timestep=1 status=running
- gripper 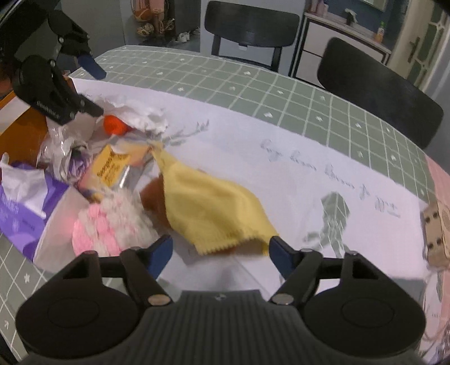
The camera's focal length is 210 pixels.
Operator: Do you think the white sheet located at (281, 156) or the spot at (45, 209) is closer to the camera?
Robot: the spot at (45, 209)
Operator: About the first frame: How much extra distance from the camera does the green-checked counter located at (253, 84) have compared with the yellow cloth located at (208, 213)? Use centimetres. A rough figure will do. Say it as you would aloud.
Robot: twenty-two centimetres
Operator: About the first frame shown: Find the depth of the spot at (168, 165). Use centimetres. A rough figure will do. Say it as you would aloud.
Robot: twenty-one centimetres
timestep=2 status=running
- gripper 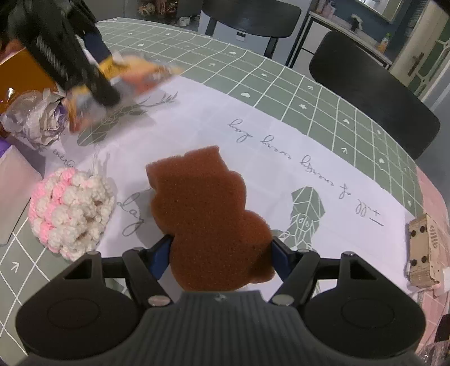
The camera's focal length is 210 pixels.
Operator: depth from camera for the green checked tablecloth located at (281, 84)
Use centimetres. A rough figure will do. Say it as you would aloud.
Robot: thirty-six centimetres
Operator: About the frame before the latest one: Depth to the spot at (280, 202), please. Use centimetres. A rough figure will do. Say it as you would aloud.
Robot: twenty-six centimetres
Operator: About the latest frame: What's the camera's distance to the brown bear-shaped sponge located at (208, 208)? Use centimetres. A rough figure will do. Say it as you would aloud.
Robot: thirteen centimetres
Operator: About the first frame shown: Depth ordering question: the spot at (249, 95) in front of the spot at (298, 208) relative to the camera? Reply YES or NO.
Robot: NO
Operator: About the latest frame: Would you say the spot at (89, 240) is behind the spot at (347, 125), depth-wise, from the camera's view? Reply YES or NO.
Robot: NO
